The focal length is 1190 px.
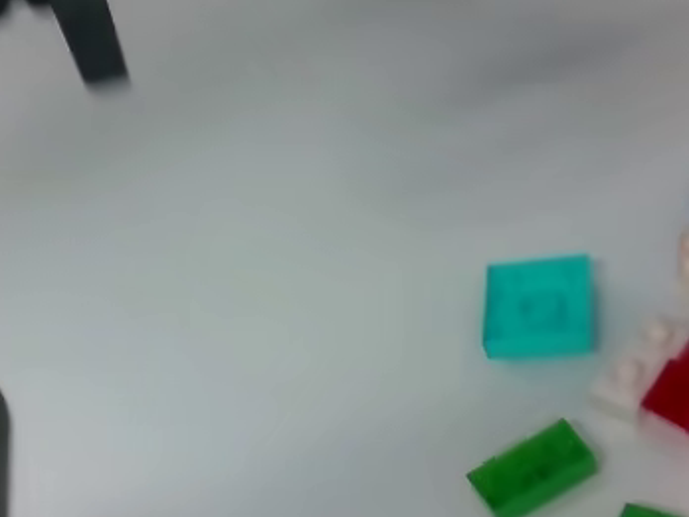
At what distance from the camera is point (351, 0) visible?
0.517 metres

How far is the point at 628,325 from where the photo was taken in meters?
0.371

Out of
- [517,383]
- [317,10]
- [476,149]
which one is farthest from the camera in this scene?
[317,10]

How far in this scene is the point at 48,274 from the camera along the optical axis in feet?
1.534

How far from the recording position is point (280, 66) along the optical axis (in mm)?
505

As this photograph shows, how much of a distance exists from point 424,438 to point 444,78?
16.1 centimetres

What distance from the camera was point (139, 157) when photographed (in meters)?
0.496

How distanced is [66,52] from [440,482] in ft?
1.013

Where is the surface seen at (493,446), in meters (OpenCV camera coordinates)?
(0.044, 0.056, 0.357)

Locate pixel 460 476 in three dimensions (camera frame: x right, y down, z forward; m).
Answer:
(0.034, 0.064, 0.355)

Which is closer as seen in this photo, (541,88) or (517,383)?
(517,383)

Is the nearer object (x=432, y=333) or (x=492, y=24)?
(x=432, y=333)

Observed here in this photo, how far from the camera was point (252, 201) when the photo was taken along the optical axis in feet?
1.502

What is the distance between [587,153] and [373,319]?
0.094 m

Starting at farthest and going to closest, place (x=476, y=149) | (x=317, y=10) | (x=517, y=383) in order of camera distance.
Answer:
1. (x=317, y=10)
2. (x=476, y=149)
3. (x=517, y=383)

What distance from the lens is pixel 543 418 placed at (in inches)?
14.12

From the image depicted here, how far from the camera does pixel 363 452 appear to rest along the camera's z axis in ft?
1.213

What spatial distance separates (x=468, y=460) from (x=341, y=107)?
0.172 meters

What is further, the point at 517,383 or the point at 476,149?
the point at 476,149

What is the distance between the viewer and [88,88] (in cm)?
53.9

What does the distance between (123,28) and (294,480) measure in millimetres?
273

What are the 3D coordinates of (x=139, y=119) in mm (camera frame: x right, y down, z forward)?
(-88, -60, 513)

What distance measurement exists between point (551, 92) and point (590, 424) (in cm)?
14.1
